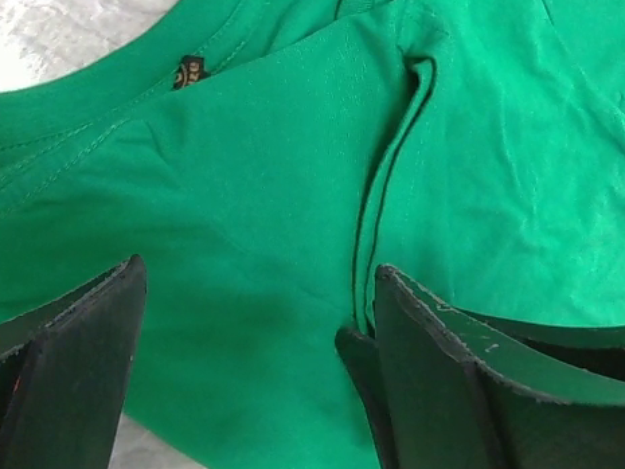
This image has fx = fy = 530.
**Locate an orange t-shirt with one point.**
not in this picture

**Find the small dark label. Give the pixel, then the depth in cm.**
(x=187, y=70), 18 centimeters

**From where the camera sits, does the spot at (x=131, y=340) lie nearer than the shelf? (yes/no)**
not in view

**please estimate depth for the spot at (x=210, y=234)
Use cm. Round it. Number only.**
19

